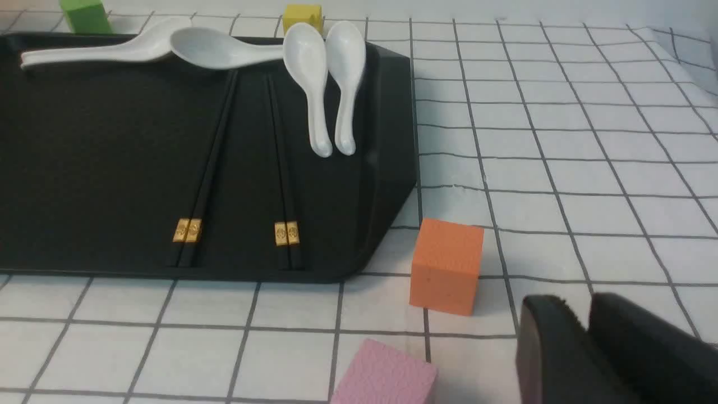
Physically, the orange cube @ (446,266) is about 1.9 in in length.
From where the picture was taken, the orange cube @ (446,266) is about 9.7 in away.
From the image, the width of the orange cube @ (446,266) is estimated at 1.3 in.
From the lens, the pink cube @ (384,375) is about 8.2 in away.
